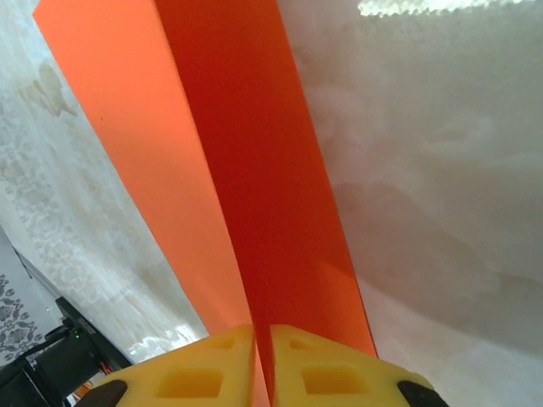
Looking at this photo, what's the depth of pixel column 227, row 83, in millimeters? ~77 mm
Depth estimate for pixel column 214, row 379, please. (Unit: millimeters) ~68 mm
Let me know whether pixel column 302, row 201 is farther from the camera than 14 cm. no
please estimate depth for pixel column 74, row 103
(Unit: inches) ~6.7 in
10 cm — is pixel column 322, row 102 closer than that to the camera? yes
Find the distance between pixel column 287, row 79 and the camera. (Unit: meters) ~0.080 m
